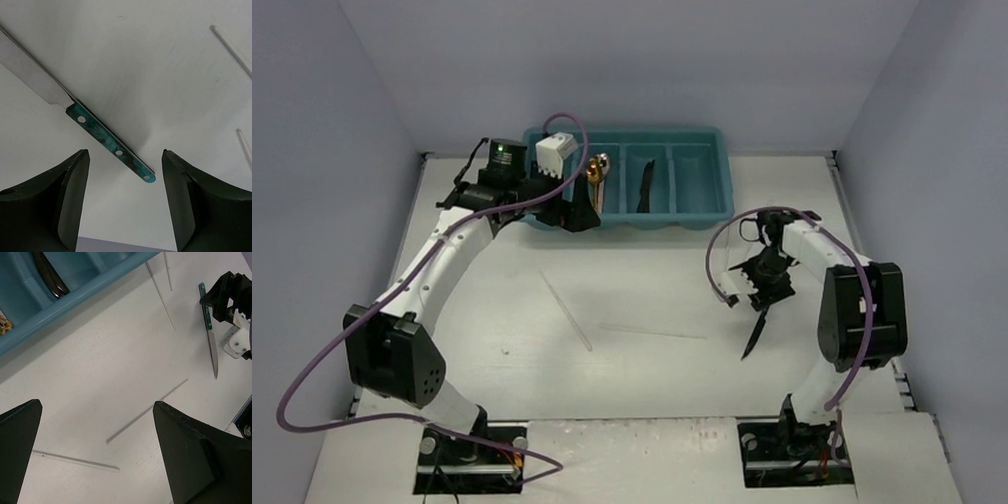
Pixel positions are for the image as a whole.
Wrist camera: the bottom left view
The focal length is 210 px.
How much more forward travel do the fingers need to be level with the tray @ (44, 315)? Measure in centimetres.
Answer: 15.5 centimetres
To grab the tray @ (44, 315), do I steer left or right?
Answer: Left
